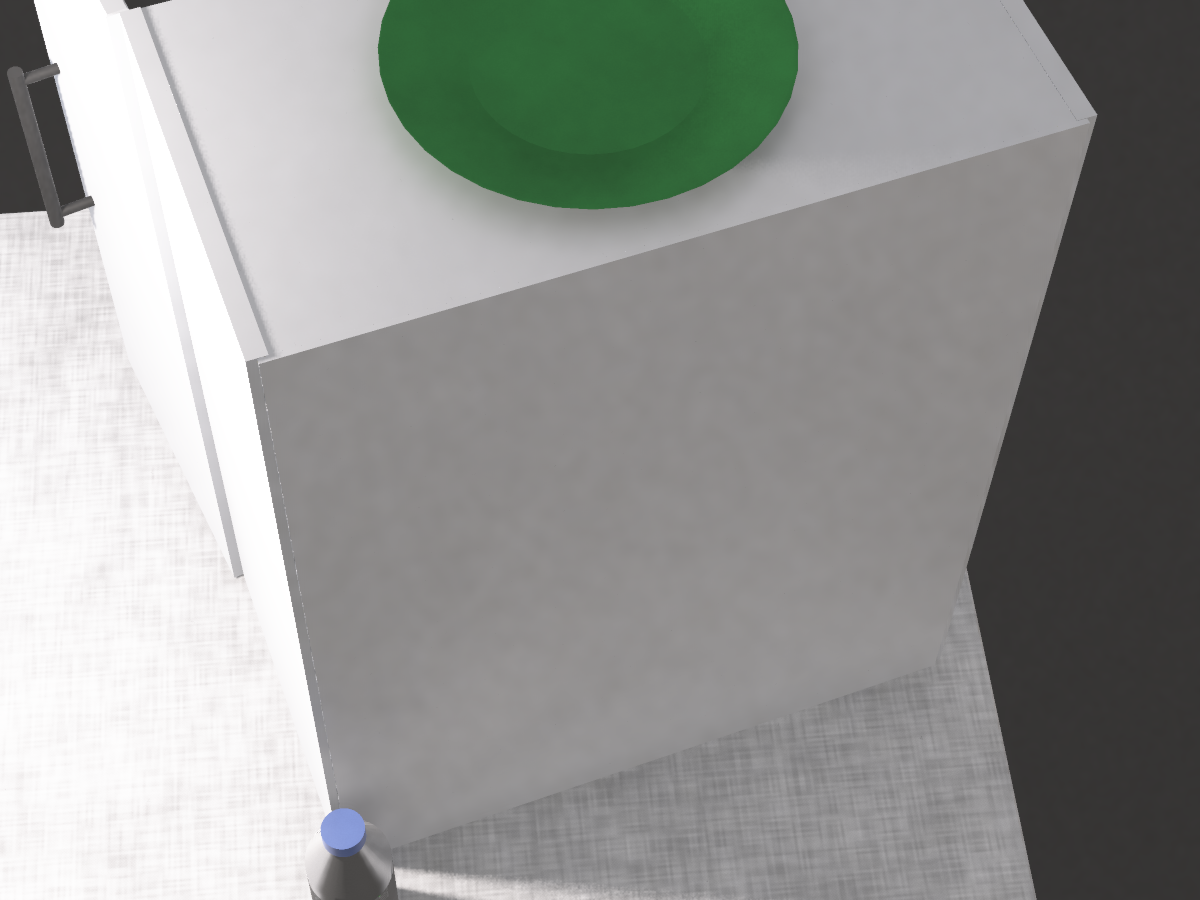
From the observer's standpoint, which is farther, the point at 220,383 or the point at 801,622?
the point at 801,622

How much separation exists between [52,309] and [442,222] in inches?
33.45

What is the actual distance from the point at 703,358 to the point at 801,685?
0.49 meters

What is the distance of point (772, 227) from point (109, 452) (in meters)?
0.84

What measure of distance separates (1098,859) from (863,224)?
5.097 ft

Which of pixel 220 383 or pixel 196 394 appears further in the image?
pixel 196 394

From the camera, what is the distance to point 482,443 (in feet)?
4.39

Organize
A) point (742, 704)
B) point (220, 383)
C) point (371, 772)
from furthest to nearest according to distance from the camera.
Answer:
point (742, 704), point (371, 772), point (220, 383)

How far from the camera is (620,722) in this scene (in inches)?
67.29

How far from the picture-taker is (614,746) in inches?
68.47

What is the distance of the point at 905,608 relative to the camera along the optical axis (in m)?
1.73

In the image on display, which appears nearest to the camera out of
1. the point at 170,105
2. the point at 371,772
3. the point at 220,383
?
the point at 170,105

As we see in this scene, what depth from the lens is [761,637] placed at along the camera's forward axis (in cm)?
168.0

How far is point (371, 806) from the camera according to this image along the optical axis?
1671 mm

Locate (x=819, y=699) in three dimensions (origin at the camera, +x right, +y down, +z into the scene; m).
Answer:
(0.170, 0.193, 1.807)

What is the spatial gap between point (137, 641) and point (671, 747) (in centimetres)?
42.8

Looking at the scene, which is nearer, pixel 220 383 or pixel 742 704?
pixel 220 383

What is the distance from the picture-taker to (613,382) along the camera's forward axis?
1337 millimetres

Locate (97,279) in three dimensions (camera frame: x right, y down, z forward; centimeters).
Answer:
(-43.6, -14.8, 202.9)

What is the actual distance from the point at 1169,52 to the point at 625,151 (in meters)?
2.27

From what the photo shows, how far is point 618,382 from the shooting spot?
1.34 metres

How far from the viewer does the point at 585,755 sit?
68.24 inches

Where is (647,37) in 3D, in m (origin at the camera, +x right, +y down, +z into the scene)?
(0.027, -0.234, 1.325)
